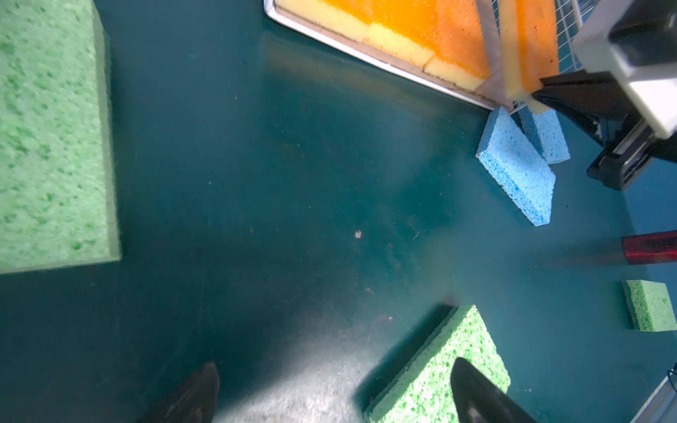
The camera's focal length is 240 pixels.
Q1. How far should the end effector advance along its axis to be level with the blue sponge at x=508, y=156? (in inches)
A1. approx. 7.9 in

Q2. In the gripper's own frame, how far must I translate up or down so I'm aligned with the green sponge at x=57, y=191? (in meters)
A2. up 0.060 m

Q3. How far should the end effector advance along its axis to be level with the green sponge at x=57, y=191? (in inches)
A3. approx. 1.1 in

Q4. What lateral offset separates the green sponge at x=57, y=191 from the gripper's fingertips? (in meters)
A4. left 0.106 m

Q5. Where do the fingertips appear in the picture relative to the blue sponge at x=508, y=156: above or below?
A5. below

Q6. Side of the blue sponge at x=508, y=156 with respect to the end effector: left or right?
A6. right

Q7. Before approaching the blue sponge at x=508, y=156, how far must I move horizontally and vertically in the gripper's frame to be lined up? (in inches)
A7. right 7.6 in / up 1.6 in

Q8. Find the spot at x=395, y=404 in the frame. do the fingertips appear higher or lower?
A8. higher

